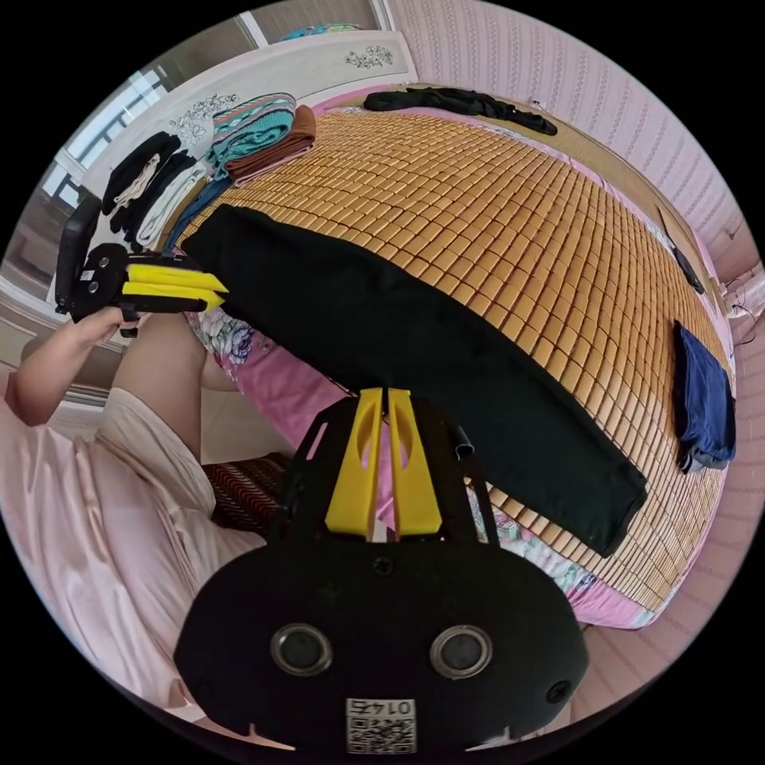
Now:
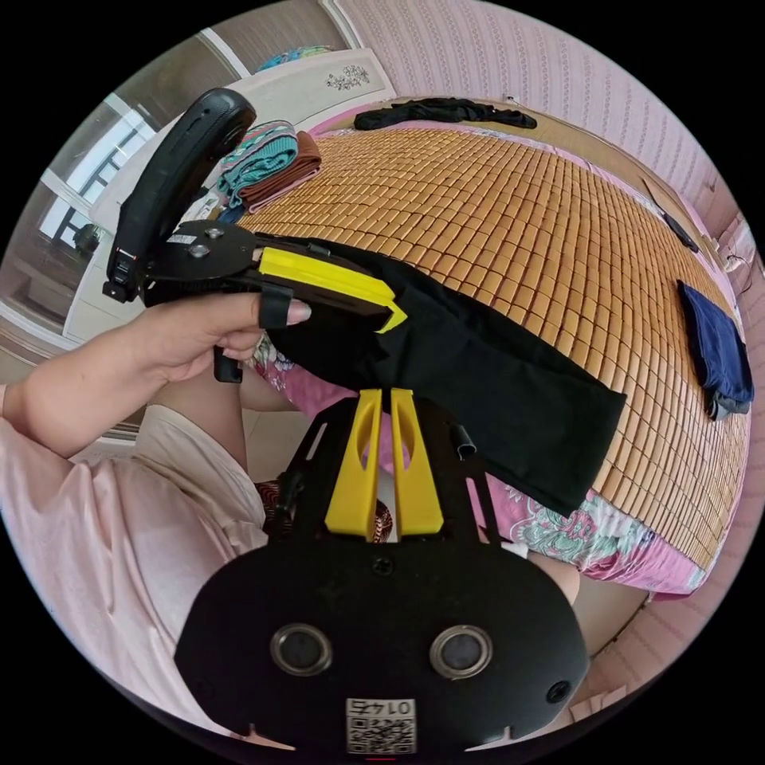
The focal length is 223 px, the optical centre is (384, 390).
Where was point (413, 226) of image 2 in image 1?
[390, 222]
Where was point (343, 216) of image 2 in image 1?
[321, 202]
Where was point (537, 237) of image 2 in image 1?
[526, 249]
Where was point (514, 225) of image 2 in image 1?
[503, 234]
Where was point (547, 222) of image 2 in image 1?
[541, 235]
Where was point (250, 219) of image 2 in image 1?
[234, 193]
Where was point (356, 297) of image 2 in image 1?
moved
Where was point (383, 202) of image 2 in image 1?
[366, 190]
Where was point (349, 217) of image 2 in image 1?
[326, 203]
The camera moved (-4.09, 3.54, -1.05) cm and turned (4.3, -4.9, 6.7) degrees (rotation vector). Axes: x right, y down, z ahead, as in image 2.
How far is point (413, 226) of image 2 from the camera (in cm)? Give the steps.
Same point in image 1: (390, 222)
Lens distortion: too large to triangulate
Depth by eye ~ 30.0 cm
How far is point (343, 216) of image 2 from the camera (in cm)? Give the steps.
Same point in image 1: (321, 202)
Lens distortion: too large to triangulate
Depth by eye ~ 33.7 cm
